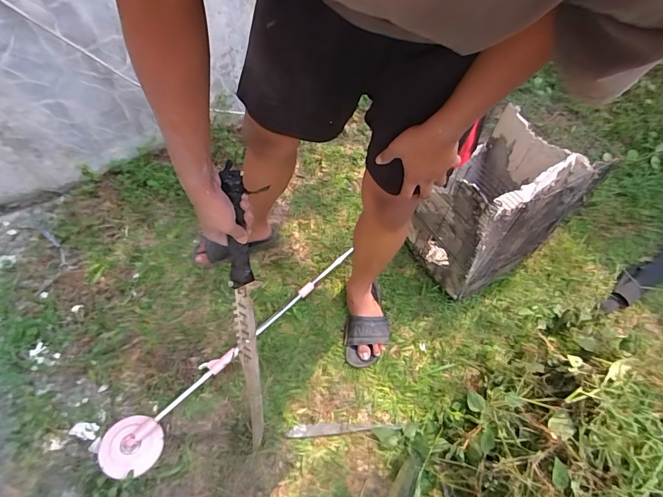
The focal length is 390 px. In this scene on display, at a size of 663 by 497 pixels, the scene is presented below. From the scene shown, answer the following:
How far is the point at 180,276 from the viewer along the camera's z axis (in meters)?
1.167

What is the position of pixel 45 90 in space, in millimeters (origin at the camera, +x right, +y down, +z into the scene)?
(-749, -414, 1034)

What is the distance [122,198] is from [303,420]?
0.864 metres

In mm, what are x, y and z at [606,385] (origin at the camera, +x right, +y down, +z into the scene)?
(503, 251, 695)

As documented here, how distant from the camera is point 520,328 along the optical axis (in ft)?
3.487

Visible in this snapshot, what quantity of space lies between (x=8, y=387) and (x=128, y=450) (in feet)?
1.111

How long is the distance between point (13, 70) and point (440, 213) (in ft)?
3.633

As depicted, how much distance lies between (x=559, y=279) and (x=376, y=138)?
0.853 metres

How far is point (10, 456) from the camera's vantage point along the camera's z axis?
2.756ft

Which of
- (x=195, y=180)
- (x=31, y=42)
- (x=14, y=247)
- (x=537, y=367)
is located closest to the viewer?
(x=195, y=180)

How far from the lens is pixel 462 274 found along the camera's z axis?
1018 millimetres

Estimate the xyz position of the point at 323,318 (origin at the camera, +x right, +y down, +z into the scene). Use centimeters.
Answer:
(-2.1, 19.9, 110.0)

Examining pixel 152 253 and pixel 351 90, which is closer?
pixel 351 90

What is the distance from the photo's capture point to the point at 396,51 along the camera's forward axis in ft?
1.605

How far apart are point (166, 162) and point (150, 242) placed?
272 mm

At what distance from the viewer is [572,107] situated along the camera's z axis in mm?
1471

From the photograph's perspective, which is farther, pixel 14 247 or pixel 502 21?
pixel 14 247

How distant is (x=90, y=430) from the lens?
3.047 feet

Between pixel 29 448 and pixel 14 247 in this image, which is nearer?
pixel 29 448

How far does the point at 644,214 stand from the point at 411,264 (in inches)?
30.67

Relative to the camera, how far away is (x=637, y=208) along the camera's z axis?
121.6 cm

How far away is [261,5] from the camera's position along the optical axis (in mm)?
578

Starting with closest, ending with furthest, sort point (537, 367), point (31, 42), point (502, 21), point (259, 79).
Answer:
point (502, 21) < point (259, 79) < point (537, 367) < point (31, 42)
